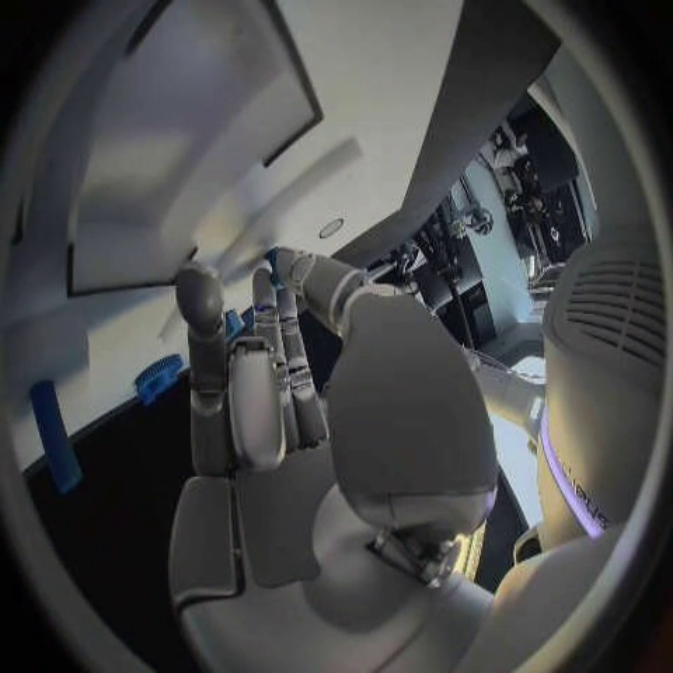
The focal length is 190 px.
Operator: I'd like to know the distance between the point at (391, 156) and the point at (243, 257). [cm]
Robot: Estimated: 11.0 centimetres.
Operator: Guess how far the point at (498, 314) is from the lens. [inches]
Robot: I'd estimate 83.9 inches.
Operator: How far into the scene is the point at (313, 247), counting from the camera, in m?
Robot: Around 0.165 metres.
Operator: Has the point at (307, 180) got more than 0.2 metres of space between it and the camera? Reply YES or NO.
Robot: NO
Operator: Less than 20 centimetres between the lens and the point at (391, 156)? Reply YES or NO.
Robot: YES
